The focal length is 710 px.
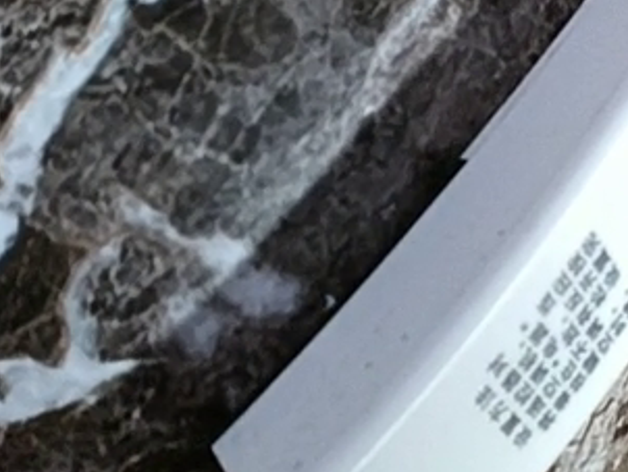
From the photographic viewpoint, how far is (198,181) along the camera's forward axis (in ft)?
0.282

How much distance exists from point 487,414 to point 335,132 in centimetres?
4.0

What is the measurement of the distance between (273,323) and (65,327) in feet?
0.088

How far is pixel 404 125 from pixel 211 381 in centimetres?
4.3

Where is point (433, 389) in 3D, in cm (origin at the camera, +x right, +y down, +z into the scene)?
(1.3, 1.7, 7.8)

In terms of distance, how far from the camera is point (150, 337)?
0.088 meters

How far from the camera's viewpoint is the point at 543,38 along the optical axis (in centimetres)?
10.2

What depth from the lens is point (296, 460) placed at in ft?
0.263

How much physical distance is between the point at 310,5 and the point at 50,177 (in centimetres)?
3.9

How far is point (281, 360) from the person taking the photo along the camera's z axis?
95 millimetres

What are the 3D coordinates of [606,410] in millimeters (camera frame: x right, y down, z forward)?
(54, 33, 124)

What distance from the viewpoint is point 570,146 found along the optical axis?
8.3 centimetres

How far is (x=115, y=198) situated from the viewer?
8.2 cm

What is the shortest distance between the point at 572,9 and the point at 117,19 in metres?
0.069

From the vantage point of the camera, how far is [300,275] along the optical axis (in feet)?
0.307

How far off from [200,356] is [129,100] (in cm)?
3.4

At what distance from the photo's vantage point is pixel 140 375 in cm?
8.8

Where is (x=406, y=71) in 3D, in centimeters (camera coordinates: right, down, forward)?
(1.3, -2.2, 9.4)
